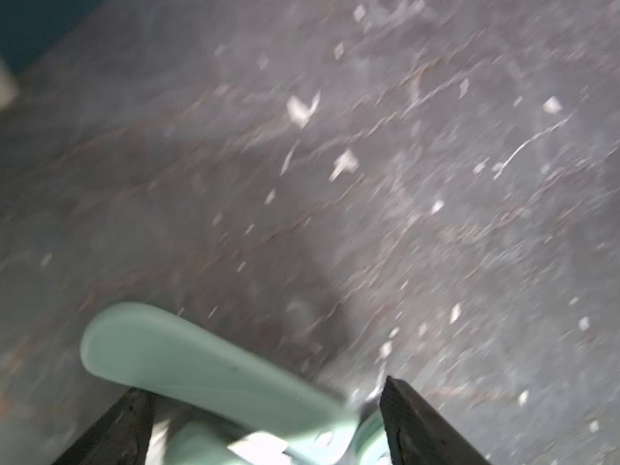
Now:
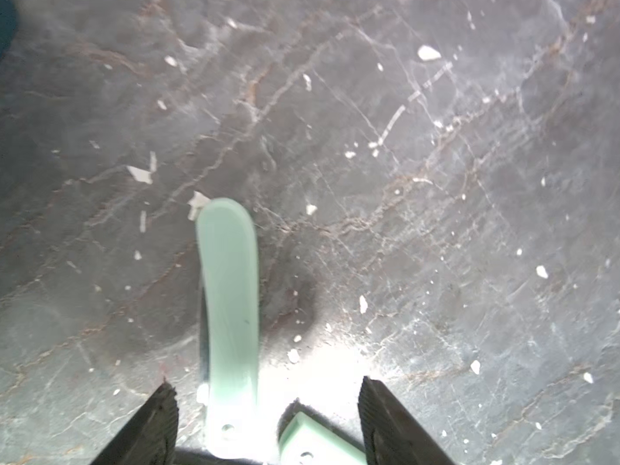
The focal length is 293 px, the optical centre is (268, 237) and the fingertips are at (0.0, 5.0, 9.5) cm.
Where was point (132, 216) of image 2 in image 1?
[278, 151]
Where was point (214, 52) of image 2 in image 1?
[400, 22]
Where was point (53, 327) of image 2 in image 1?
[151, 248]
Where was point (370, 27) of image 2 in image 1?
[520, 63]
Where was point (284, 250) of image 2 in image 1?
[406, 238]
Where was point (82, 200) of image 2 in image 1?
[232, 113]
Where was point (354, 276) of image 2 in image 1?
[455, 282]
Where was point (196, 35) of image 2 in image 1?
out of view
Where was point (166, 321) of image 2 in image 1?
[278, 278]
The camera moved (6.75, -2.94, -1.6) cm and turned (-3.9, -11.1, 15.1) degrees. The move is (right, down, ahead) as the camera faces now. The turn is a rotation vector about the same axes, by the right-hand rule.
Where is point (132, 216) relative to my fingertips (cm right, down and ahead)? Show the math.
Same point in image 1: (278, 151)
Lens distortion: small
With the camera's turn undone = (278, 151) rotated by (3.9, 11.1, -15.1) degrees = (309, 120)
Parallax in x = 309 − 132 = 177 px
Pixels from centre = 309 − 268 = 41 px
Depth = (focal length × move right − pixels from centre × move ahead) ÷ parallax = (293 × 6.75 − 41 × (-1.6)) ÷ 177 = (1977.75 − (-65.6)) ÷ 177 = 2043.35 ÷ 177 = 11.5 cm
Right of the camera = (x − centre x) × depth ÷ focal length = (132 − 268) × 11.5 ÷ 293 = -5.3 cm
Down from the camera = (y − centre y) × depth ÷ focal length = (216 − 237) × 11.5 ÷ 293 = -0.8 cm
Offset = (right, down, depth) − fingertips = (-5.3, -0.8, 11.5) − (0.0, 5.0, 9.5) = (-5.3, -5.8, 2.0) cm
Would closing now pinch that exact spot? no
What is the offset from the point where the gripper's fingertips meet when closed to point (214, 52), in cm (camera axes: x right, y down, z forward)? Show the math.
Same point in image 1: (400, 22)
Lens distortion: small
With the camera's turn undone = (400, 22) rotated by (3.9, 11.1, -15.1) degrees = (409, -74)
Parallax in x = 409 − 214 = 195 px
Pixels from centre = 409 − 268 = 141 px
Depth = (focal length × move right − pixels from centre × move ahead) ÷ parallax = (293 × 6.75 − 141 × (-1.6)) ÷ 195 = (1977.75 − (-225.6)) ÷ 195 = 2203.35 ÷ 195 = 11.3 cm
Right of the camera ≈ -2.1 cm
Down from the camera ≈ -6.7 cm
Offset = (right, down, depth) − fingertips = (-2.1, -6.7, 11.3) − (0.0, 5.0, 9.5) = (-2.1, -11.7, 1.8) cm
Would closing now pinch that exact spot? no
